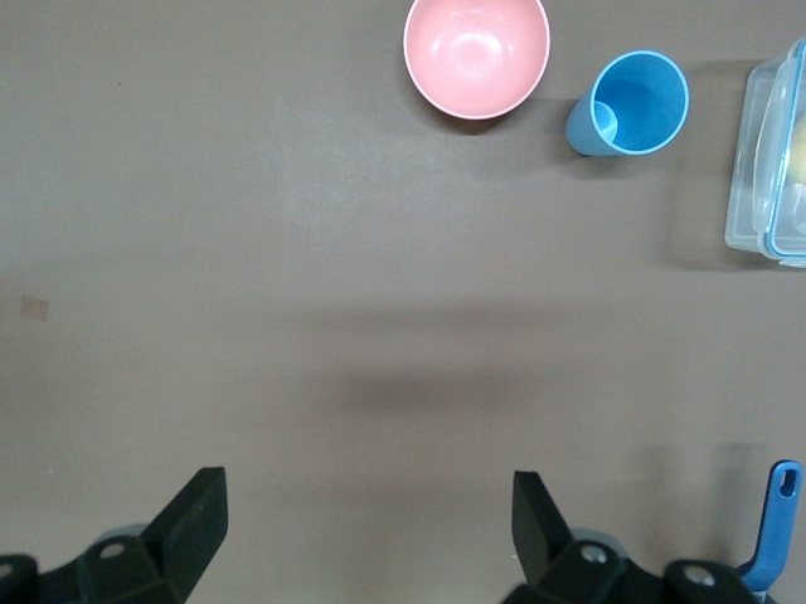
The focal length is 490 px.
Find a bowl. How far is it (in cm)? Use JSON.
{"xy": [476, 53], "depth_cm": 48.7}
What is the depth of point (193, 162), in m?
0.514
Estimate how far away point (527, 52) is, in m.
0.467
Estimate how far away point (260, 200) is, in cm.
52.0
